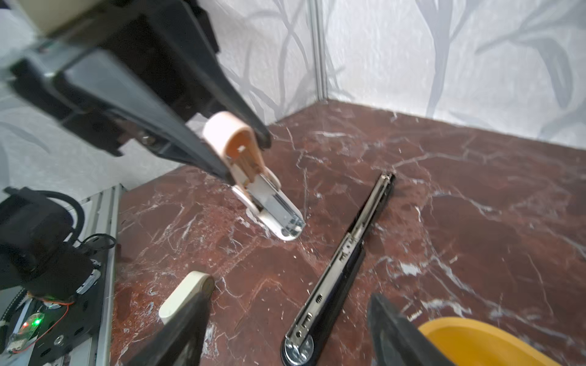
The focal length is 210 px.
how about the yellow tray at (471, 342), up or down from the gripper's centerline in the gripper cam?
Down.
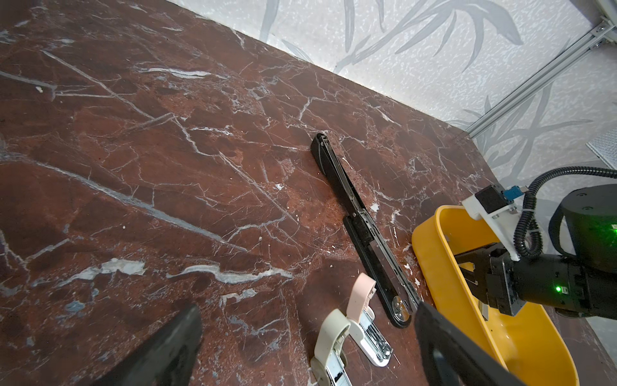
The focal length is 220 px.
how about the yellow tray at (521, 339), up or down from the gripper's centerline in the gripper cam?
Down.
